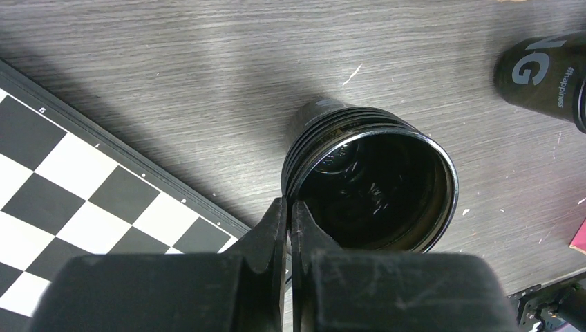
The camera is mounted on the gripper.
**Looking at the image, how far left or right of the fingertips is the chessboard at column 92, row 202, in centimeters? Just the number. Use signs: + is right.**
-14.1

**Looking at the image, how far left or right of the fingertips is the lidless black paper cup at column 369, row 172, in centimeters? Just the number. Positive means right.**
5.5

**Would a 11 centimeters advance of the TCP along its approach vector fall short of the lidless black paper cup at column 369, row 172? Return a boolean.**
False

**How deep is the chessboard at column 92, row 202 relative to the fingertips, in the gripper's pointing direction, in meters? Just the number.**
0.035

